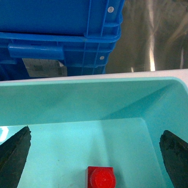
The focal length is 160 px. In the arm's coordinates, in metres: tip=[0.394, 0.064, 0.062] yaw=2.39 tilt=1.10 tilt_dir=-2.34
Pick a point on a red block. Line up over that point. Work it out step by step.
Red block: pixel (101, 177)
Spot straight below the gripper: (84, 168)
Offset right in the picture ≈ 0.014 m
Offset up in the picture ≈ -0.017 m
Picture right, in the arm's axes = (cos(yaw), sin(yaw)) = (cos(2.39), sin(2.39)) = (-0.731, 0.683)
Picture up, in the arm's axes = (-sin(yaw), cos(yaw)) = (-0.683, -0.731)
Move = offset right * picture right + offset up * picture up = 0.014 * (-0.731, 0.683) + (-0.017) * (-0.683, -0.731) = (0.001, 0.022) m
Goal = tip + move = (0.394, 0.064) + (0.001, 0.022) = (0.395, 0.086) m
Length of the move = sqrt(0.001^2 + 0.022^2) = 0.022 m
Lined up before moving (within 0.02 m)? 0.022 >= 0.02, so no
